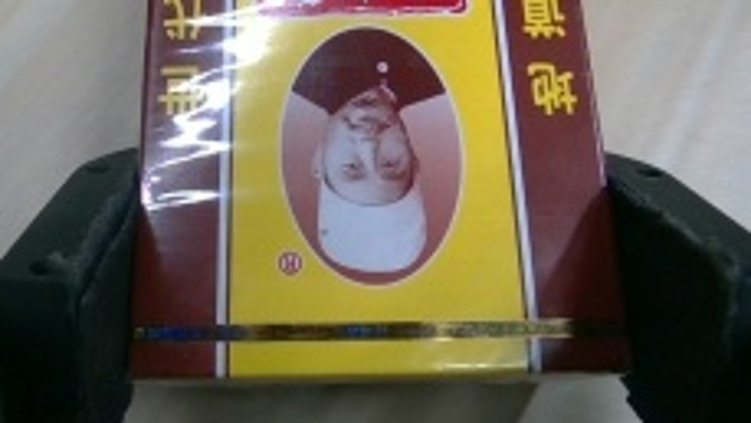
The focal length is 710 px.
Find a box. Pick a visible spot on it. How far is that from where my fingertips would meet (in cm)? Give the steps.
Where the fingertips would meet: pixel (362, 201), depth ≈ 11.4 cm
Box: pixel (375, 227), depth ≈ 8.0 cm
Ahead = object depth − fingertip depth = 8.0 − 11.4 = -3.4 cm
Right of the fingertips ≈ -0.1 cm
Down from the fingertips ≈ 0.1 cm
Distance = √(ahead² + right² + down²) = √((-3.4)² + (-0.1)² + 0.1²) = 3.4 cm
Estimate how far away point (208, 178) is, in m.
0.08
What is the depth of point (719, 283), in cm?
6.5
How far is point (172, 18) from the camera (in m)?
0.09
